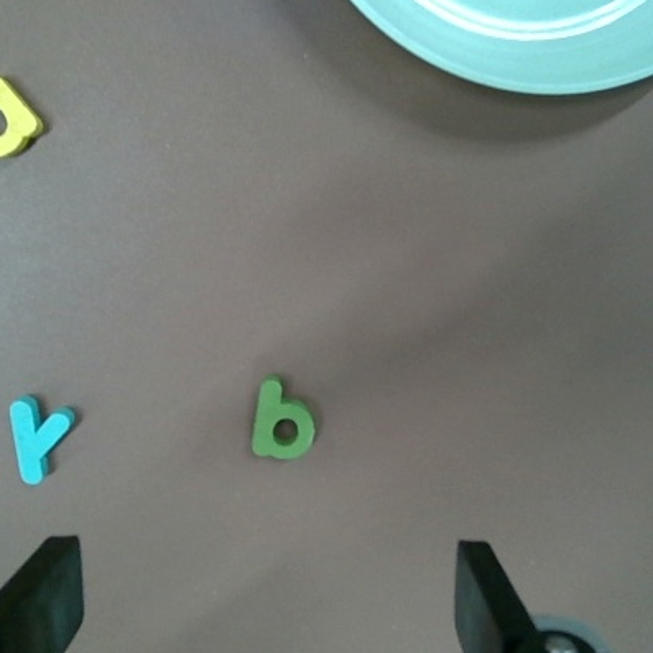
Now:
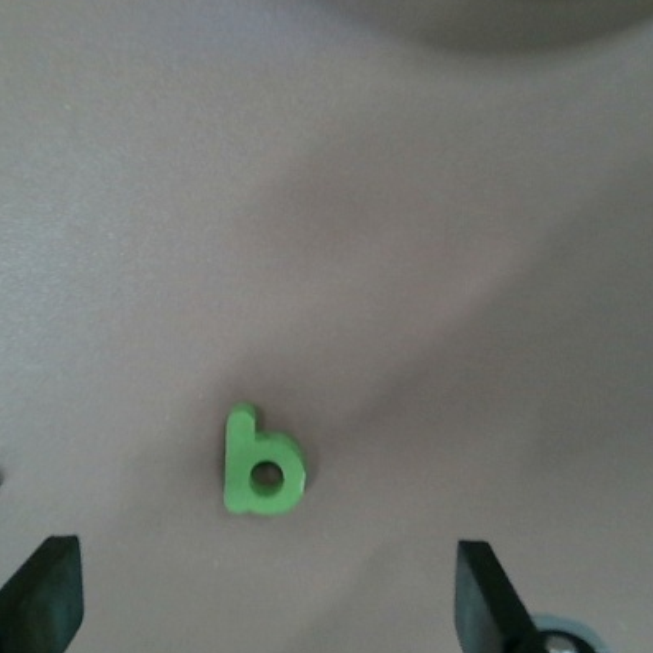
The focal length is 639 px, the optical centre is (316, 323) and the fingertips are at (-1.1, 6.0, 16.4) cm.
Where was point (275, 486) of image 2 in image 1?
[291, 438]
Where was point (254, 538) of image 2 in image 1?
[272, 475]
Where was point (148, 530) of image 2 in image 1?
[190, 466]
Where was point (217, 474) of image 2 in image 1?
[248, 426]
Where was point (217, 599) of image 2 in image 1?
[238, 522]
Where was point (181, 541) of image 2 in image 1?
[215, 476]
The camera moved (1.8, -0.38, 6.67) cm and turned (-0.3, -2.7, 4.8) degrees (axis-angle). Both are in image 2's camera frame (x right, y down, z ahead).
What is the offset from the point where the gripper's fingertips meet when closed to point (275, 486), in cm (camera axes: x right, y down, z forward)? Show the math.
In image 1: (291, 438)
Lens distortion: small
Corrected for the turn = (291, 438) rotated by (0.3, 2.7, -4.8) degrees = (331, 435)
Shift in x = 331 - 275 = 56 px
Pixels from centre = 331 - 316 = 15 px
Depth = (focal length * move right - pixels from centre * move ahead) / shift = (639 * 1.8 - 15 * 6.67) / 56 = (1150.2 - 100.05) / 56 = 1050.15 / 56 = 18.8 cm
Right of the camera = (x - centre x) * depth / focal length = (275 - 316) * 18.8 / 639 = -1.2 cm
Down from the camera = (y - centre y) * depth / focal length = (486 - 323) * 18.8 / 639 = 4.8 cm
Offset = (right, down, depth) - fingertips = (-1.2, 4.8, 18.8) - (-1.1, 6.0, 16.4) = (-0.1, -1.2, 2.4) cm
Between the fingers? no
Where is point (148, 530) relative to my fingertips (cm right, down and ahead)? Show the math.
In image 1: (190, 466)
Lens distortion: small
Corrected for the turn = (190, 466) rotated by (0.3, 2.7, -4.8) degrees = (233, 470)
Shift in x = 233 - 148 = 85 px
Pixels from centre = 233 - 316 = -83 px
Depth = (focal length * move right - pixels from centre * move ahead) / shift = (639 * 1.8 - (-83) * 6.67) / 85 = (1150.2 - (-553.61)) / 85 = 1703.81 / 85 = 20.0 cm
Right of the camera = (x - centre x) * depth / focal length = (148 - 316) * 20.0 / 639 = -5.3 cm
Down from the camera = (y - centre y) * depth / focal length = (530 - 323) * 20.0 / 639 = 6.5 cm
Offset = (right, down, depth) - fingertips = (-5.3, 6.5, 20.0) - (-1.1, 6.0, 16.4) = (-4.2, 0.5, 3.6) cm
Between the fingers? no
